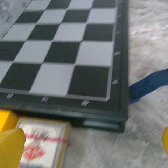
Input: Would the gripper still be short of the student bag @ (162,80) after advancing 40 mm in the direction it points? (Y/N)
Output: Y
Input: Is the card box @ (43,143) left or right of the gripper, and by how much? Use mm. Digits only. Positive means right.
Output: -47
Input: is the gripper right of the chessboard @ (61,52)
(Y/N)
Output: Y
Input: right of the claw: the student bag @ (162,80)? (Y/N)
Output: Y
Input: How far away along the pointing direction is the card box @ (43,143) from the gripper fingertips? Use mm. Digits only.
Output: 26
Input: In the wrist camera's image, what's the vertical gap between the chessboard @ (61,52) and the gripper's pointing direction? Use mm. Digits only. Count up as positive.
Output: 34
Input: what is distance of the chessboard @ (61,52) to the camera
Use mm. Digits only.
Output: 169
